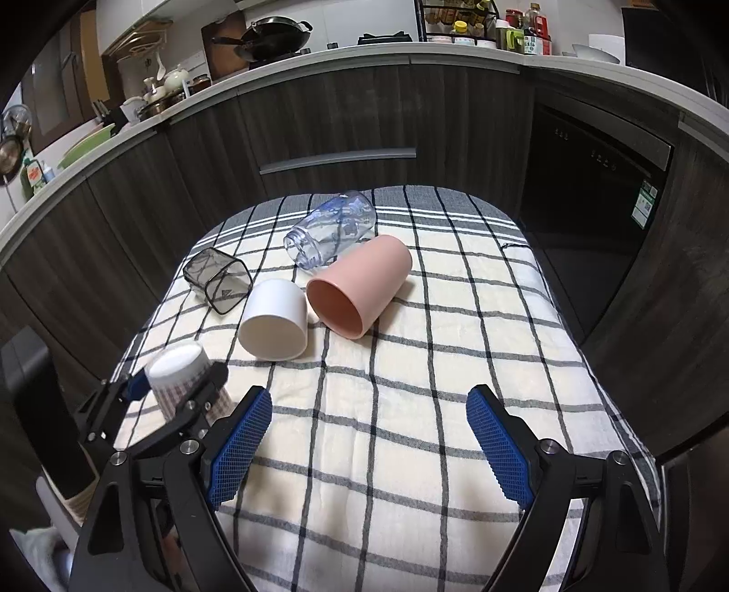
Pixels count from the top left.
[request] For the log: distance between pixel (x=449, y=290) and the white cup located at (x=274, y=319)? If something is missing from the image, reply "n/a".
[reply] 7.9 inches
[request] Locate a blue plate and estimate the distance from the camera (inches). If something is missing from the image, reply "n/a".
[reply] n/a
